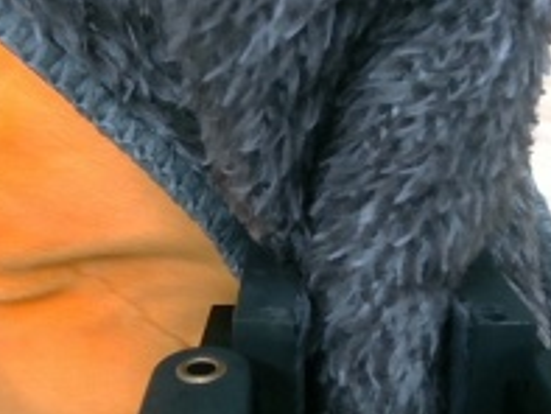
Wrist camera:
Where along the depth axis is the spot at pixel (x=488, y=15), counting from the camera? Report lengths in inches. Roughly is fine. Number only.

3

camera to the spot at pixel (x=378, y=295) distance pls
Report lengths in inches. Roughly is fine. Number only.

3

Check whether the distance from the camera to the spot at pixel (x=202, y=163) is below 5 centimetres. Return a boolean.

False

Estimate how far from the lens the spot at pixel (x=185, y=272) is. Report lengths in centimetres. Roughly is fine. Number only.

12

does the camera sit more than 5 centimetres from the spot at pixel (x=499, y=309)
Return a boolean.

True

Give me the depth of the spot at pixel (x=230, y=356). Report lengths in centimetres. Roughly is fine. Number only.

7

